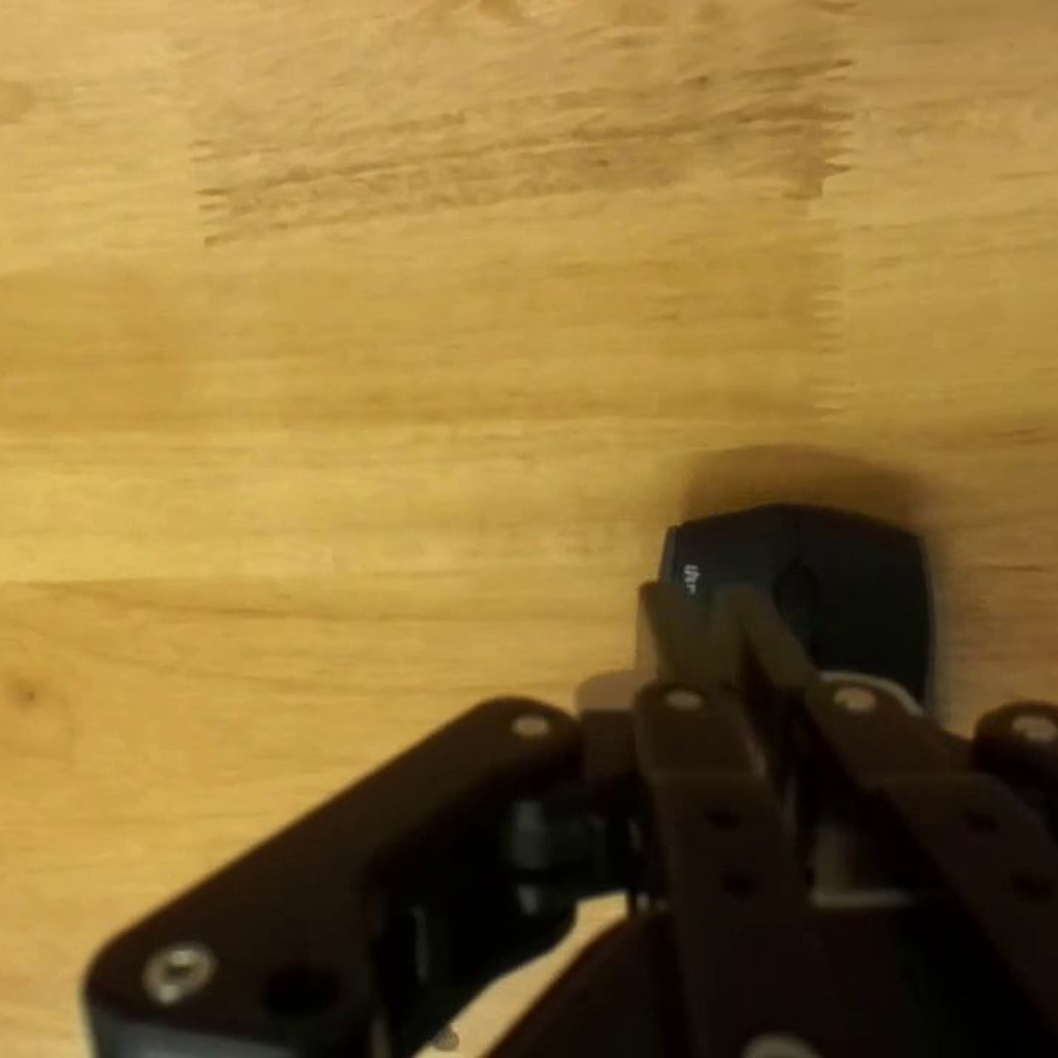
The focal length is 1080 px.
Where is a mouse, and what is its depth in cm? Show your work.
Pixel: (839, 563)
Opposite edges: (674, 527), (932, 625)
Apparent size = √((932 − 674)² + (625 − 527)²) = 276 px
Physical size ≈ 5.4 cm
Depth = focal length × physical size ÷ apparent size = 1080 × 5.4 ÷ 276 = 21.1 cm
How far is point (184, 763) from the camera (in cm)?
28.8
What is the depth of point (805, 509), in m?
0.22
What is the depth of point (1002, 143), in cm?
20.9
